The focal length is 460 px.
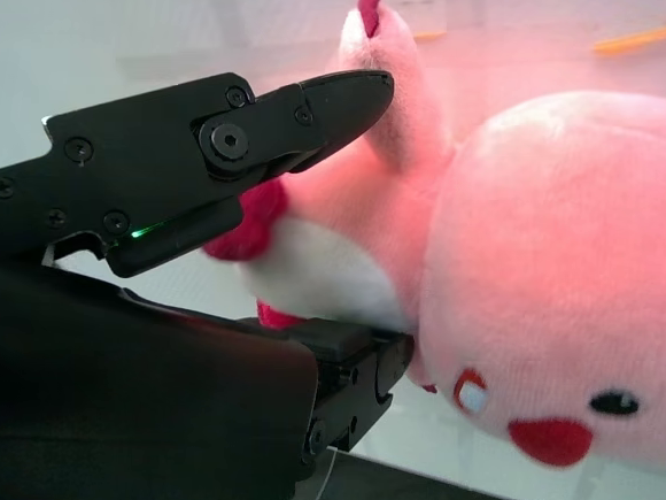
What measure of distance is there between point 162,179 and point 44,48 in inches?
7.48

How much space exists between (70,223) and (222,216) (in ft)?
0.09

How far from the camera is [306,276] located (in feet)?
0.48

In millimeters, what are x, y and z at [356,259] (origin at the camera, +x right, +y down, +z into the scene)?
(7, 3, 140)

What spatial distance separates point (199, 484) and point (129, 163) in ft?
0.16

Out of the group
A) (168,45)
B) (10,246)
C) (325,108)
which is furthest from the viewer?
(168,45)

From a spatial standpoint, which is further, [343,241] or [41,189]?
[343,241]

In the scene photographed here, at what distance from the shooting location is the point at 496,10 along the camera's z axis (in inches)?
5.64

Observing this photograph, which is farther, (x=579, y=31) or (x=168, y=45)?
(x=168, y=45)

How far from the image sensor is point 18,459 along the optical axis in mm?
50

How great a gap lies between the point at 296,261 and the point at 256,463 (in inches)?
3.09

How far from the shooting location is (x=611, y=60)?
0.14 meters

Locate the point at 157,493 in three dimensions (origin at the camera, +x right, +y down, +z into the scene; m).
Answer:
(-0.024, 0.034, 0.062)

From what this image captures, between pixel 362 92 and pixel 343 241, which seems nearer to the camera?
pixel 362 92

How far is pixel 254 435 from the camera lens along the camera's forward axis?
0.07 m

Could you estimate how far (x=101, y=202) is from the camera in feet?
0.22

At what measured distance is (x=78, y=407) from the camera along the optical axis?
0.05m

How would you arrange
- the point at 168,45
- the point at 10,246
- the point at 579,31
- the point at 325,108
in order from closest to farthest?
1. the point at 10,246
2. the point at 325,108
3. the point at 579,31
4. the point at 168,45

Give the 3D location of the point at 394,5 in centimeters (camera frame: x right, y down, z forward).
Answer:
(2.0, -8.2, 15.1)

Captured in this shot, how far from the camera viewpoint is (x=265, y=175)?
0.306 feet

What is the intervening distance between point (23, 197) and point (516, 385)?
4.43 inches

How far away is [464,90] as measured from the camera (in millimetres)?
163

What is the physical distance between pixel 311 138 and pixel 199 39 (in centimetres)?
11.9
